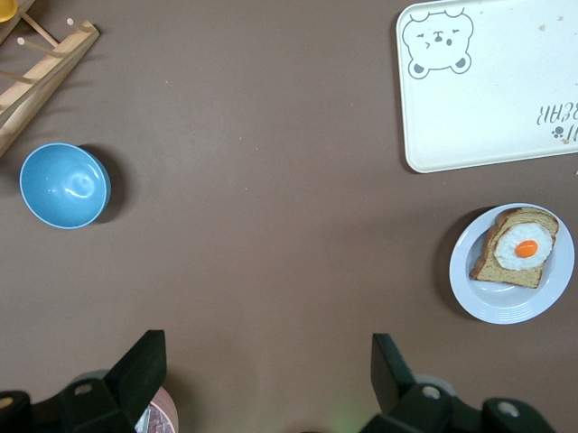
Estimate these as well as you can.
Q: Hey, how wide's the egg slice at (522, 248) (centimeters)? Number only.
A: 9.4
